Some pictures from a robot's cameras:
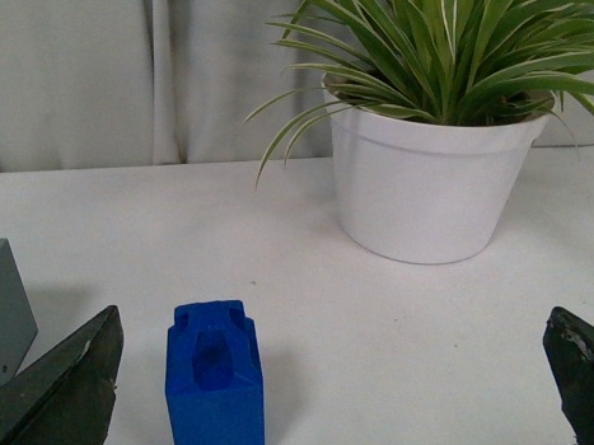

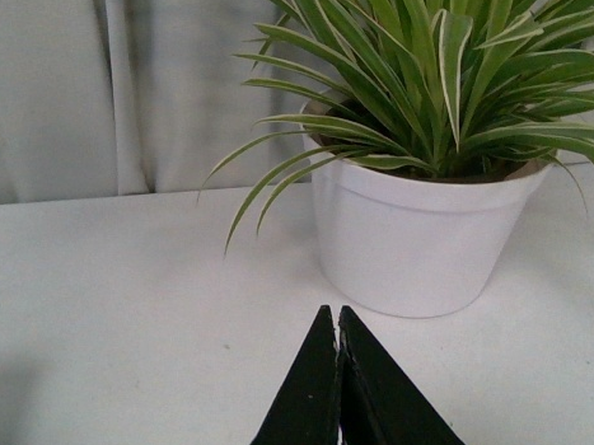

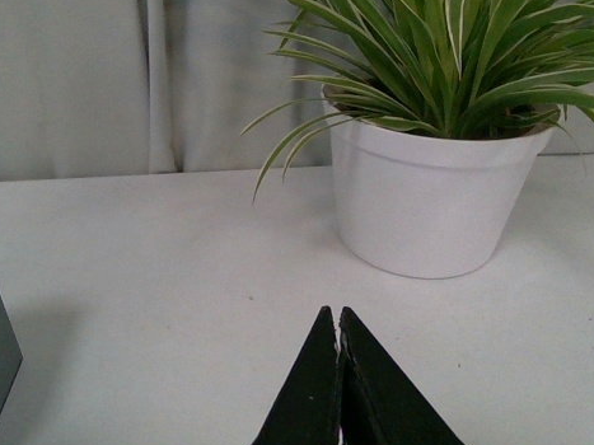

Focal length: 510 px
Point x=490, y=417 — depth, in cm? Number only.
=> 29.9
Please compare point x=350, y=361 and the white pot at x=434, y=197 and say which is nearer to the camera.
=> point x=350, y=361
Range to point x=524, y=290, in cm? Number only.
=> 39.6
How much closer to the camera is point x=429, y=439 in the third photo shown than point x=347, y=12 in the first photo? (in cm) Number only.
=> 28.0
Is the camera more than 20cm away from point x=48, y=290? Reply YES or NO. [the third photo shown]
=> YES
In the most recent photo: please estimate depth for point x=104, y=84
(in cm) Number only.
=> 47.0
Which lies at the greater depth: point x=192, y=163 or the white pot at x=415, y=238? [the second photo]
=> point x=192, y=163
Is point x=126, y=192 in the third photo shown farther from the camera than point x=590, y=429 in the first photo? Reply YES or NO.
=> YES
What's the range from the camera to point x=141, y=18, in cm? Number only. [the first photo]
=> 44.3
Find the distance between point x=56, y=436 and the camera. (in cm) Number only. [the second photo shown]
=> 29.6
